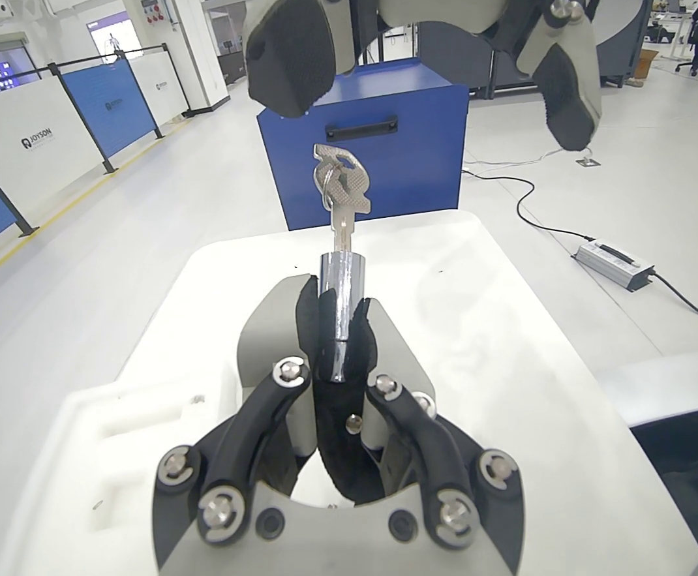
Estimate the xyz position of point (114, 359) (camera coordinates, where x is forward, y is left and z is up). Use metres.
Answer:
(1.273, 1.013, -0.305)

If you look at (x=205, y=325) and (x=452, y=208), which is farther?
(x=452, y=208)

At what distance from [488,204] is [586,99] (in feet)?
6.422

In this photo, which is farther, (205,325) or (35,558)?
(205,325)

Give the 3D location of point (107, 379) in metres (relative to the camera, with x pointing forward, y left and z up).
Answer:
(1.182, 0.977, -0.369)

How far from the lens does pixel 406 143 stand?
634mm

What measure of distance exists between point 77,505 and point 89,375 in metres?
1.273

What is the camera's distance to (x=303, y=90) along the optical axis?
0.512 ft

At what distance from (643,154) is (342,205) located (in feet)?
9.893

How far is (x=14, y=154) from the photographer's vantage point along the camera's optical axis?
2480 millimetres

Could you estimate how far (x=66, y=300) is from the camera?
166.5cm

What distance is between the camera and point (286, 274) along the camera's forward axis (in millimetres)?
562

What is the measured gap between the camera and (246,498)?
0.060m

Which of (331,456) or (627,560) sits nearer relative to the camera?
(331,456)

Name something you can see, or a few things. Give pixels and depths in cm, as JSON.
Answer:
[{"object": "chrome lock cylinder", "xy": [343, 309], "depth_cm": 11.6}, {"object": "silver key", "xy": [345, 195], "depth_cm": 14.1}]

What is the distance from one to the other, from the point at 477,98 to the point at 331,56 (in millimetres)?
4463

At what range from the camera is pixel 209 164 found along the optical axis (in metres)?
3.189

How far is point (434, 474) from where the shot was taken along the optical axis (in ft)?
0.211
